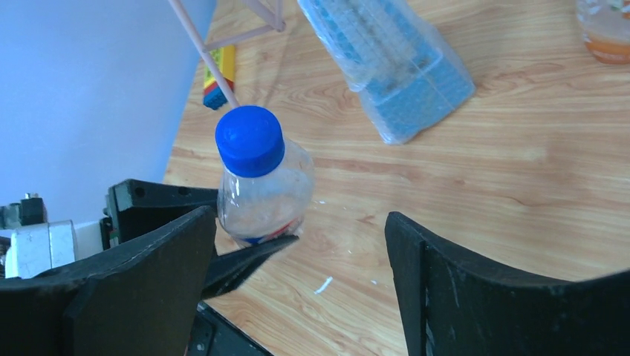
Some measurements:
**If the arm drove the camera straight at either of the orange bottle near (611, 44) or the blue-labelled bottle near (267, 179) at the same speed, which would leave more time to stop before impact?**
the orange bottle

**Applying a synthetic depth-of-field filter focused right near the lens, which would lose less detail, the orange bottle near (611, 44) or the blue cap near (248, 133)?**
the blue cap

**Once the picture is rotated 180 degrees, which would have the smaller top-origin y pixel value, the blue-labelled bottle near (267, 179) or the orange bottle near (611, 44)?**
the blue-labelled bottle

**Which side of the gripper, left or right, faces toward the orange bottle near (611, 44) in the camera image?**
right

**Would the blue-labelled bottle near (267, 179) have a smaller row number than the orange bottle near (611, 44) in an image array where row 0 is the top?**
no

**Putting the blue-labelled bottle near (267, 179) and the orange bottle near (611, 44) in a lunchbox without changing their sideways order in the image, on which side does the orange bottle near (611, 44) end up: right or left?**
right

